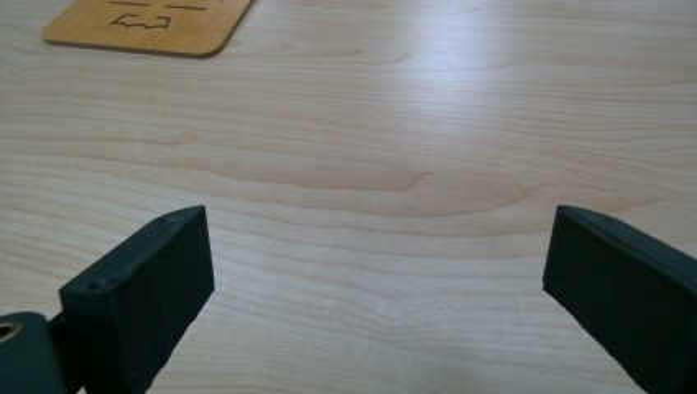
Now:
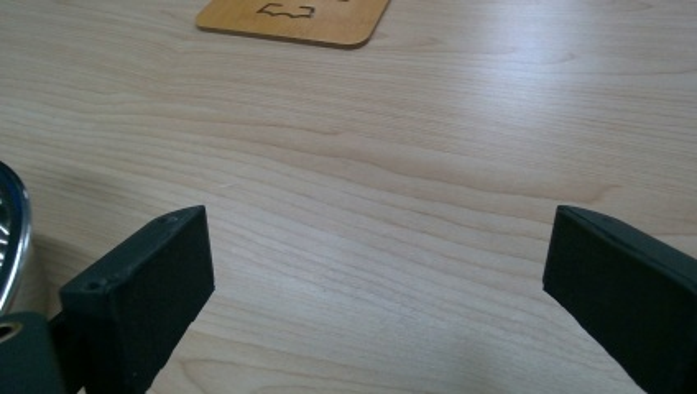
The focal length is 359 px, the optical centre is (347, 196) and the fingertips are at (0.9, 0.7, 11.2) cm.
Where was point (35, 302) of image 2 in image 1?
out of view
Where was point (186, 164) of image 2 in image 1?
[16, 187]
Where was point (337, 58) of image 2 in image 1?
[189, 68]
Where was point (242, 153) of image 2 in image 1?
[79, 170]
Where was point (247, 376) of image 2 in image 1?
out of view
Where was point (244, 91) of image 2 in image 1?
[88, 106]
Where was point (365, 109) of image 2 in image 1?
[211, 117]
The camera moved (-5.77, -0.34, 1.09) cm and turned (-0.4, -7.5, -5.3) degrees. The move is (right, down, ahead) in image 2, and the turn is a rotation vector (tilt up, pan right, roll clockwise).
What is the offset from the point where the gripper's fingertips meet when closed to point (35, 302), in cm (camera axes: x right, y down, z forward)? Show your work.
Match in image 1: out of view, so can't triangulate
Depth ≈ 14.7 cm
Right of the camera = (x − centre x) × depth ÷ focal length = (35 − 347) × 14.7 ÷ 359 = -12.8 cm
Down from the camera = (y − centre y) × depth ÷ focal length = (302 − 196) × 14.7 ÷ 359 = 4.3 cm
Offset = (right, down, depth) − fingertips = (-12.8, 4.3, 14.7) − (0.9, 0.7, 11.2) = (-13.7, 3.6, 3.5) cm
Between the fingers? no
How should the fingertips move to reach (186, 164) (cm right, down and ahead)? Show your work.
Match in image 1: (16, 187)
Lens distortion: small
With the camera's turn undone = (16, 187) rotated by (0.4, 7.5, 5.3) degrees = (96, 160)
Disparity in x = 96 − 186 = -90 px
Pixels from centre = 96 − 347 = -251 px
Depth = (focal length × move right − pixels from centre × move ahead) ÷ disparity = (359 × (-5.77) − (-251) × 1.09) ÷ (-90) = (-2071.43 − (-273.59)) ÷ (-90) = -1797.84 ÷ (-90) = 20.0 cm
Right of the camera = (x − centre x) × depth ÷ focal length = (186 − 347) × 20.0 ÷ 359 = -9.0 cm
Down from the camera = (y − centre y) × depth ÷ focal length = (164 − 196) × 20.0 ÷ 359 = -1.8 cm
Offset = (right, down, depth) − fingertips = (-9.0, -1.8, 20.0) − (0.9, 0.7, 11.2) = (-9.9, -2.5, 8.8) cm
Between the fingers? no
